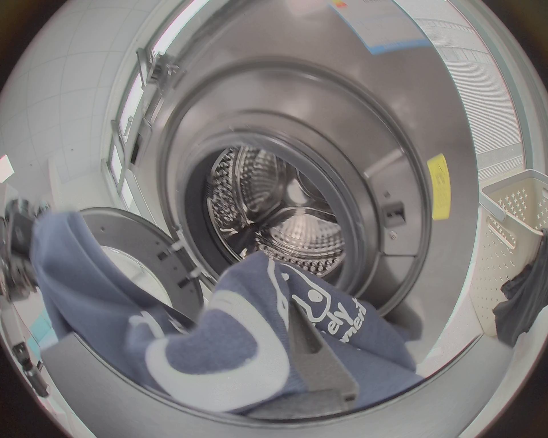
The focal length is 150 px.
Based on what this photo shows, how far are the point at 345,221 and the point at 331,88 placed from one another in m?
0.119

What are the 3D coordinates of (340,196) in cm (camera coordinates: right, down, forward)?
(6.1, -2.0, 13.0)

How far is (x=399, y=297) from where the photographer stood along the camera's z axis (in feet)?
0.453

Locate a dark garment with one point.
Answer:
[522, 297]

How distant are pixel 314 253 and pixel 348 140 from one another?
436 millimetres

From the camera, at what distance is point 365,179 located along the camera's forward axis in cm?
11.7

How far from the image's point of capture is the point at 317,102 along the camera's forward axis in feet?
0.339

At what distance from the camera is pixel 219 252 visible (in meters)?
0.343

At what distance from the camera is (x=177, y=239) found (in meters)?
0.318

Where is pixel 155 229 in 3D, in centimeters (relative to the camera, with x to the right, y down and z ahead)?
(-26.4, 2.4, 27.5)

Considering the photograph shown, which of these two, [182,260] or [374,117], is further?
[182,260]

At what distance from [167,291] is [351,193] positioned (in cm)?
39.0

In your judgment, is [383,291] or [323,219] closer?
[383,291]

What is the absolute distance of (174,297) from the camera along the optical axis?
0.896ft

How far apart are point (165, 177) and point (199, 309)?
0.308 m

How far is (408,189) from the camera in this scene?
0.326ft

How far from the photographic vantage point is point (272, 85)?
109 millimetres
